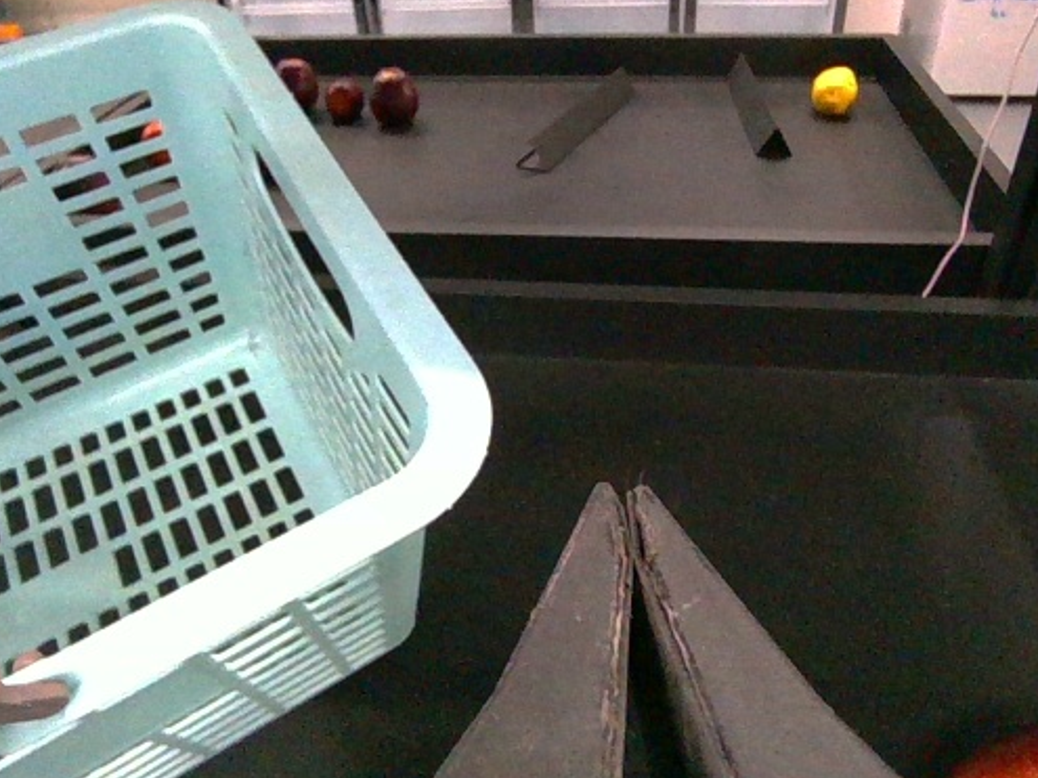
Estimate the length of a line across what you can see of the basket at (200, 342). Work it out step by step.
Physical size ≈ 32.7 cm
Opposite edges: (187, 1), (187, 770)
Size in pixels = 770 - 1 = 769 px
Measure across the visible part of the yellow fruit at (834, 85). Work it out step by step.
Physical size ≈ 8.2 cm
Opposite edges: (834, 66), (834, 120)
Size in pixels = 120 - 66 = 54 px
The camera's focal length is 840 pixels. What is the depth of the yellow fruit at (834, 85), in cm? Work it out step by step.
Distance = focal length · physical size / size in pixels = 840 · 8.2 / 54 = 127.6 cm
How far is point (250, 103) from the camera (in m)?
0.33
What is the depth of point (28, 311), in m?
0.40
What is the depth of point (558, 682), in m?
0.07
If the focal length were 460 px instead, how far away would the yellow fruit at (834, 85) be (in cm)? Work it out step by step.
Distance = focal length · physical size / size in pixels = 460 · 8.2 / 54 = 69.9 cm
